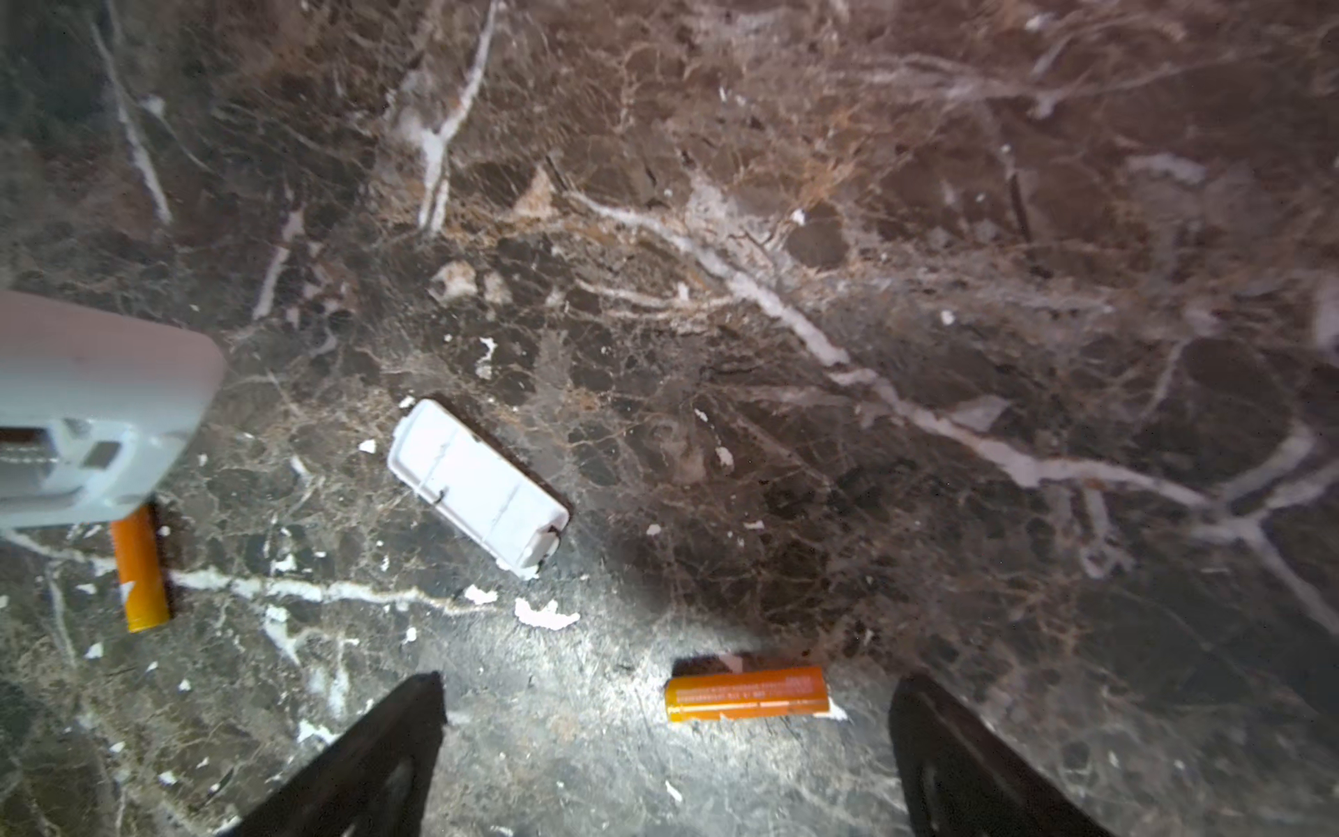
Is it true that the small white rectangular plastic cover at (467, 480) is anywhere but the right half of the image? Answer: yes
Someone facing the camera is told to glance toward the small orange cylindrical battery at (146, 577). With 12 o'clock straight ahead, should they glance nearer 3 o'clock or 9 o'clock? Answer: 3 o'clock
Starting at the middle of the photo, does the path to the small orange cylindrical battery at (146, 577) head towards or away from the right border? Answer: away from
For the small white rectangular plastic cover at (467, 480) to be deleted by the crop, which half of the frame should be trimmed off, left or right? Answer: left
